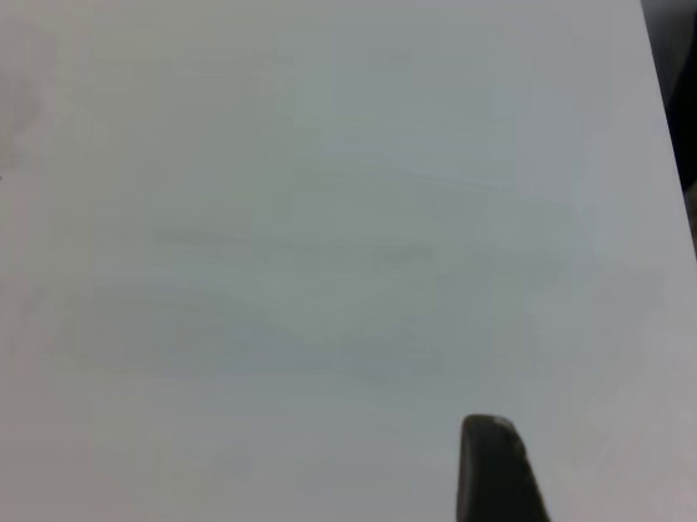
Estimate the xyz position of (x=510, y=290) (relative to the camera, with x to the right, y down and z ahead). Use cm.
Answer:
(11.5, 2.1, 54.2)

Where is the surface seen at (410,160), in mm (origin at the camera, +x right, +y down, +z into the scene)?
(49, -79, 596)

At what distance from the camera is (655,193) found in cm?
59.7

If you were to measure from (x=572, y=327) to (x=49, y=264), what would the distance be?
1.198 feet

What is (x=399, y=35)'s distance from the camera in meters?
0.66

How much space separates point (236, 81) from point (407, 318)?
250 mm

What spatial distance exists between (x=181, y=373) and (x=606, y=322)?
29.3cm

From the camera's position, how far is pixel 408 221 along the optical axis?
0.57 metres

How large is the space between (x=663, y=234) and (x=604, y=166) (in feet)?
0.23

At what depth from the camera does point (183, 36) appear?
0.64 metres

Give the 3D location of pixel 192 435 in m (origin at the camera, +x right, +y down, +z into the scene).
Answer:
(-0.097, 0.109, 0.471)

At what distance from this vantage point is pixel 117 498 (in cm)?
44.7

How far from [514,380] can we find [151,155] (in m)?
0.31

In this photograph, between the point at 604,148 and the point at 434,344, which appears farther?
the point at 604,148

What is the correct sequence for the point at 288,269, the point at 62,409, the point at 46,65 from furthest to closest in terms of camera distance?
the point at 46,65, the point at 288,269, the point at 62,409

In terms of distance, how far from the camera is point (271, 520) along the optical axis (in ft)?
1.47

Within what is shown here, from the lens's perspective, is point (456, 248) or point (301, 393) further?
point (456, 248)

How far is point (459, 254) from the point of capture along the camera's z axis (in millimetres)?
555

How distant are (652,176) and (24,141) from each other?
1.594 feet

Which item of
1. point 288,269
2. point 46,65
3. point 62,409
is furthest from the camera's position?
point 46,65

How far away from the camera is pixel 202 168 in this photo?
576 millimetres

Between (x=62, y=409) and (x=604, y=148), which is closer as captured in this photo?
(x=62, y=409)

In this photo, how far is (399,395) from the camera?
495 mm
